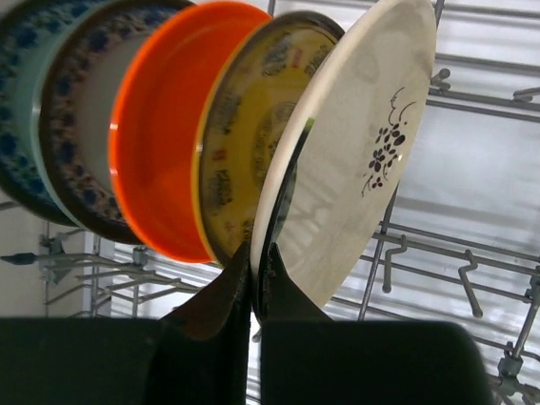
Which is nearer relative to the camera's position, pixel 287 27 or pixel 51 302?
pixel 287 27

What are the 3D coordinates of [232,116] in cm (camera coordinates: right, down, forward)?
(-1.8, -4.1, 18.1)

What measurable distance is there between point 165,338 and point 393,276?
0.287 m

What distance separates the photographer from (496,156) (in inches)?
10.33

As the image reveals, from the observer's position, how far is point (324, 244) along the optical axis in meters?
0.196

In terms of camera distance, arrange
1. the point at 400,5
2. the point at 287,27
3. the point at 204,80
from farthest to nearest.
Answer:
the point at 204,80 > the point at 287,27 > the point at 400,5

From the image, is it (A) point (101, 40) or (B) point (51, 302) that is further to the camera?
(B) point (51, 302)

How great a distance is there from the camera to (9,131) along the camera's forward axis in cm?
21.3

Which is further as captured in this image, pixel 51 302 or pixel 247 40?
pixel 51 302

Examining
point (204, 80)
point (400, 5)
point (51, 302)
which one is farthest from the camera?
point (51, 302)

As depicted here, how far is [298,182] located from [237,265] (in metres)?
0.057

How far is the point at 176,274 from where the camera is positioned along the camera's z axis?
34.1cm

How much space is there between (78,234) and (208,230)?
0.214 metres

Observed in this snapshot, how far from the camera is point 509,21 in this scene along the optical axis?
244 millimetres

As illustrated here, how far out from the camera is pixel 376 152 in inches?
7.98

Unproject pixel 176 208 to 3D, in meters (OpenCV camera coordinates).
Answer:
(-0.052, 0.003, 0.210)

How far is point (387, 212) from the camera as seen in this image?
286mm

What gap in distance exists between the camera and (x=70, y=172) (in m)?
0.204

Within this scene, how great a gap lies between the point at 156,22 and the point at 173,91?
0.053m

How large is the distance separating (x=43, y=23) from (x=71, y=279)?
221mm

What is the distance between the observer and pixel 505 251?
0.825 feet

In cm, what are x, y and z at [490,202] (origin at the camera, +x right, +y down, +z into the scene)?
(16.2, 0.0, 26.9)

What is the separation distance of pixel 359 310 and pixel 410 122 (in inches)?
6.60
